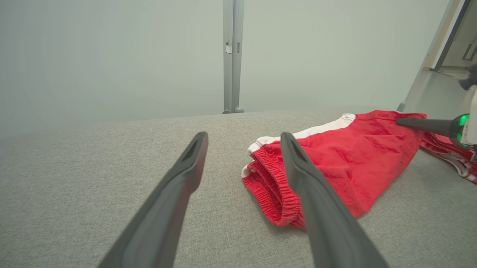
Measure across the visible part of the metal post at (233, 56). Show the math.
Real span ≈ 6.9 cm
Edge pixels: (223, 56), (241, 56)
Span in pixels = 241 - 223 = 18 px
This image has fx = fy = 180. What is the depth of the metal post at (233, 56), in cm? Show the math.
Depth = focal length * real span / span in pixels = 180 * 6.9 / 18 = 69.0 cm
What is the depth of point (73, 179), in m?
0.244
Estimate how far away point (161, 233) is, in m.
0.056
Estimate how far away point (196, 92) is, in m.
0.713
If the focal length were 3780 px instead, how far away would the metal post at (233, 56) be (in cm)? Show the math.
Depth = focal length * real span / span in pixels = 3780 * 6.9 / 18 = 1449.0 cm
